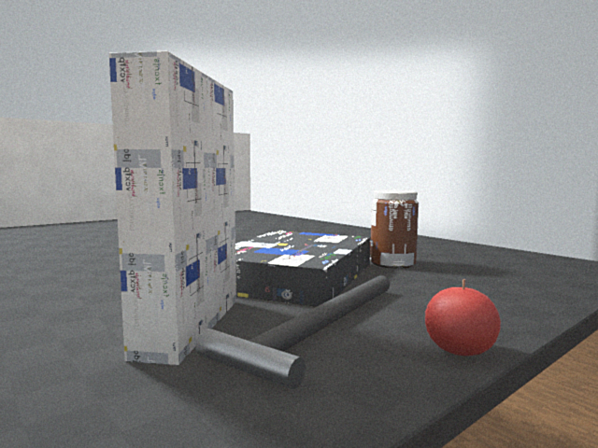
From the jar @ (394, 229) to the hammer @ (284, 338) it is 41.5 cm.
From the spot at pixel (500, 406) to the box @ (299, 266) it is 157.0 cm.
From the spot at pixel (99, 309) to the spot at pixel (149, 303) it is 20.3 cm.
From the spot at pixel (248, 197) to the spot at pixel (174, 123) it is 145.9 cm.
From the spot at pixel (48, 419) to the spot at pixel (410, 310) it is 41.3 cm.
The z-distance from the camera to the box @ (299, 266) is 56.9 cm.
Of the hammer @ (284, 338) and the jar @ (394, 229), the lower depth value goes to the hammer.
